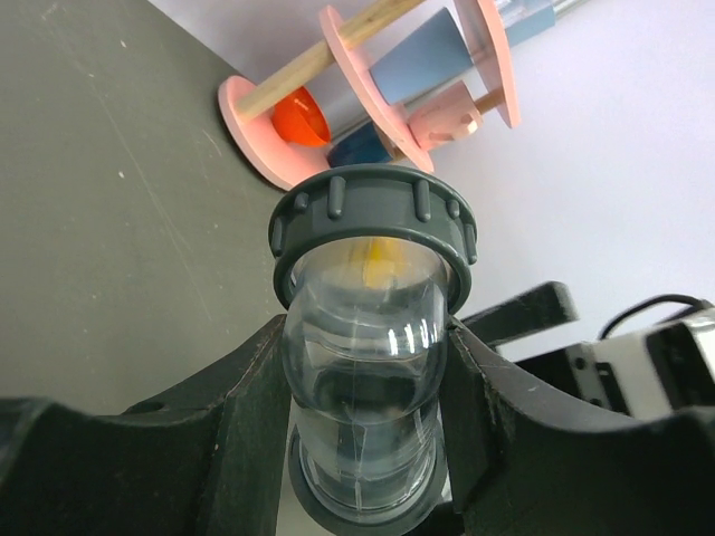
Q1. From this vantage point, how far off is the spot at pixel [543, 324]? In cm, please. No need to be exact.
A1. about 21 cm

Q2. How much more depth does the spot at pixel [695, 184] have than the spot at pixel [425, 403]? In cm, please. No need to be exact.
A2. about 61 cm

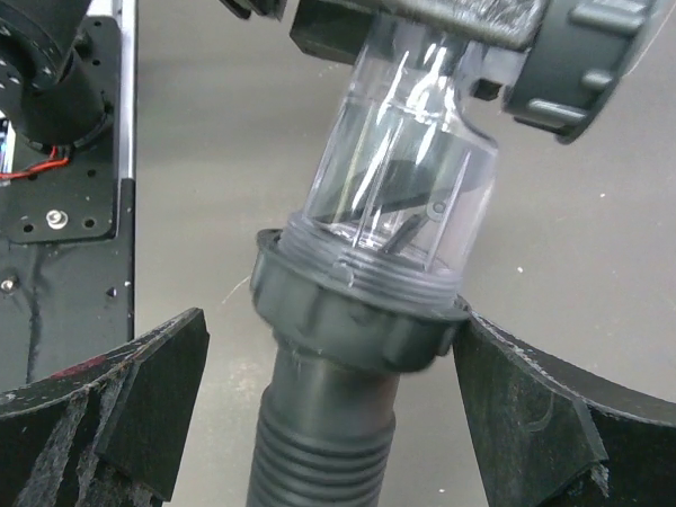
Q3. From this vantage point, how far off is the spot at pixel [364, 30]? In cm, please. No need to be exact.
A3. about 15 cm

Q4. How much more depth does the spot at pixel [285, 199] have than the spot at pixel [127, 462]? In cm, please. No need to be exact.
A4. about 25 cm

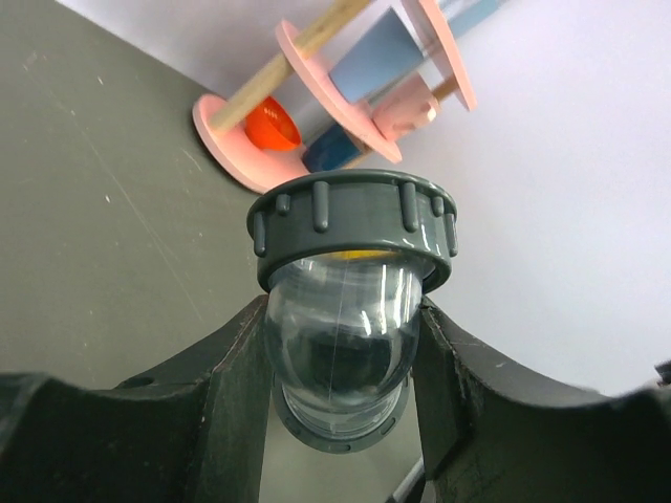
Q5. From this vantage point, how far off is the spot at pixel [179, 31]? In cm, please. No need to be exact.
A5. about 63 cm

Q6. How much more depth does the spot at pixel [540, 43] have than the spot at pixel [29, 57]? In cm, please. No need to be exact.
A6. about 40 cm

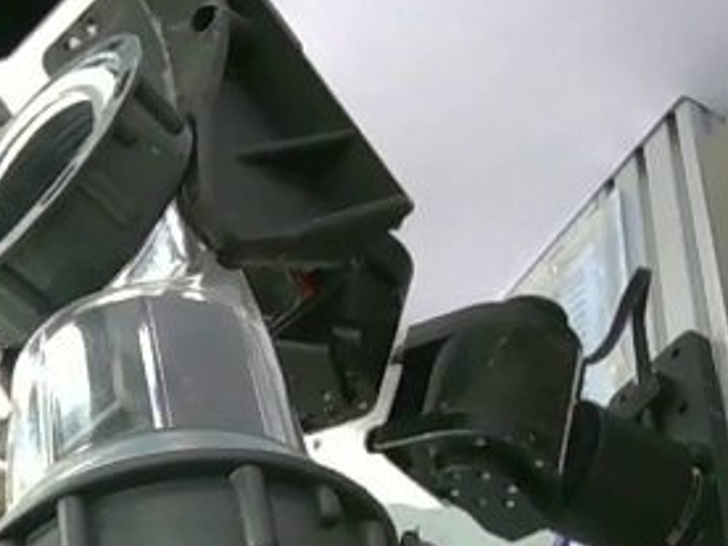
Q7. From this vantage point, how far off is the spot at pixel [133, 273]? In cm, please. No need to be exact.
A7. about 18 cm

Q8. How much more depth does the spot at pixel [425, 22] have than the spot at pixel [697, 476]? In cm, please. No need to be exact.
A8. about 23 cm

